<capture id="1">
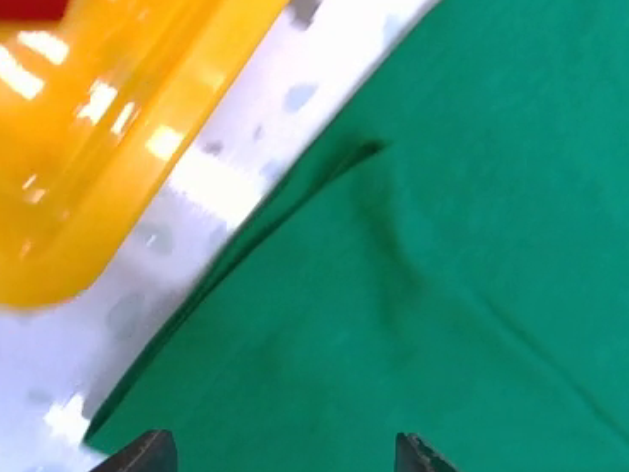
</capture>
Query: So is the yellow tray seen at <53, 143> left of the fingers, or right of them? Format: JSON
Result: {"estimate": "left"}
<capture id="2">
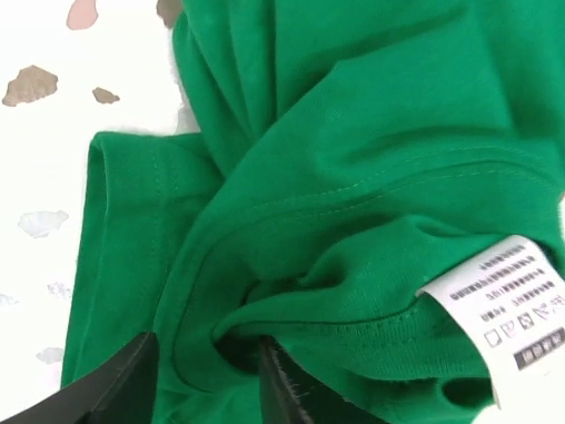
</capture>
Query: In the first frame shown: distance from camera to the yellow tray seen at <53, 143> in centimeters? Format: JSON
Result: {"estimate_cm": 18.1}
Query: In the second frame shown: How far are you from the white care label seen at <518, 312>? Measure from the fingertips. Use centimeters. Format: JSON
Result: {"estimate_cm": 9.1}
